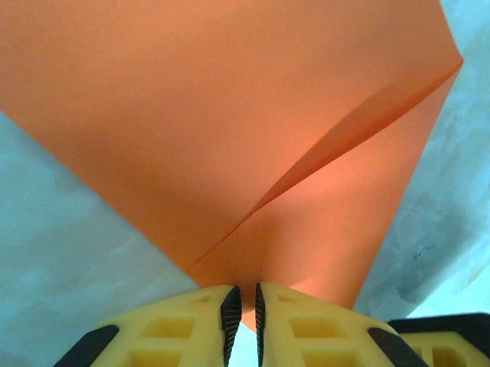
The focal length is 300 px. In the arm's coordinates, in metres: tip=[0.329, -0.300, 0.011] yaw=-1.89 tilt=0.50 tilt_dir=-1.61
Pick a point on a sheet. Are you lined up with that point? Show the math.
Sheet: at (229, 129)
Going straight down, the gripper lands at: (242, 295)
Error right in the image ≈ -0.005 m
Error up in the image ≈ 0.052 m
Image right, in the arm's axes = (cos(yaw), sin(yaw)) = (cos(-1.89), sin(-1.89)) = (-0.314, -0.949)
Image up, in the arm's axes = (-sin(yaw), cos(yaw)) = (0.949, -0.314)
Move = error right × image right + error up × image up = -0.005 × (-0.314, -0.949) + 0.052 × (0.949, -0.314) = (0.051, -0.012) m
New position = tip + move = (0.329, -0.300) + (0.051, -0.012) = (0.380, -0.312) m
Distance to move = √(0.051² + (-0.012)²) = 0.052 m
Lined up (within 0.02 m)? 0.052 ≥ 0.02, so no
